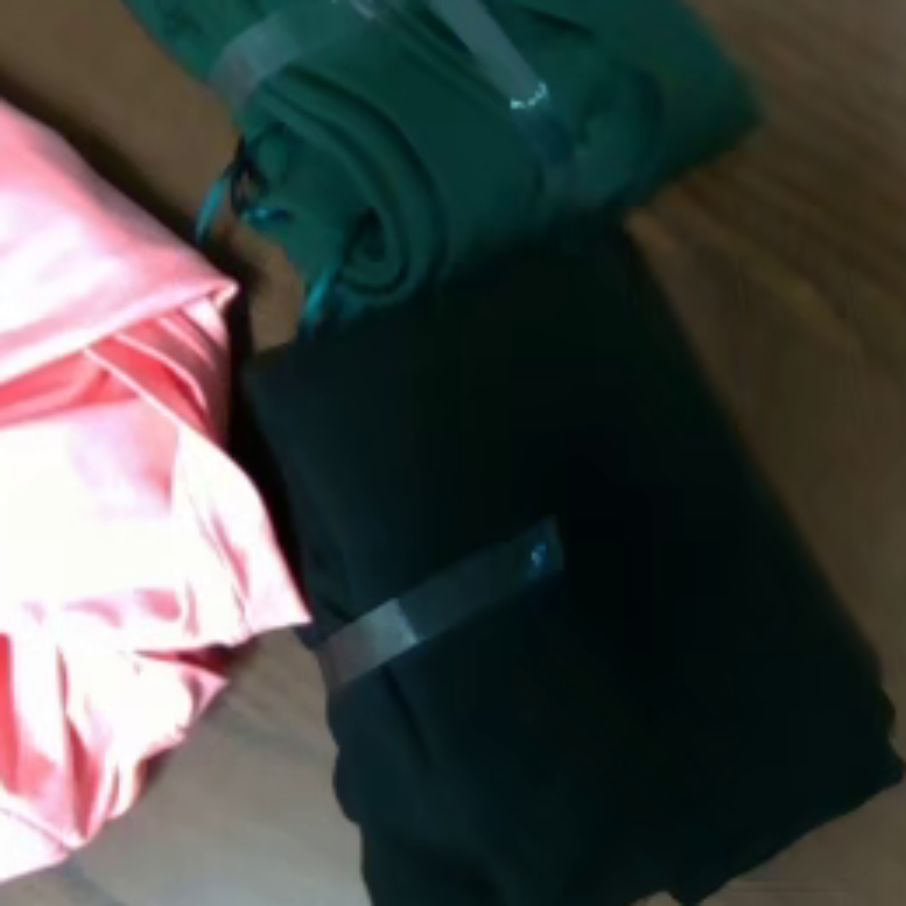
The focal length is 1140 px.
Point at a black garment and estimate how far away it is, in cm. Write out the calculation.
Position in the image: (606, 739)
Endpoints: (434, 293), (659, 889)
Size in the image = sqrt((659 - 434)**2 + (889 - 293)**2) = 637 px
True size ~ 16.0 cm
Depth = focal length * true size / size in the image = 1140 * 16.0 / 637 = 28.6 cm
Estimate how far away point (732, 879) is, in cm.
32.2
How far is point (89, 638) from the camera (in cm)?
27.7
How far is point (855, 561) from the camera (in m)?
0.335
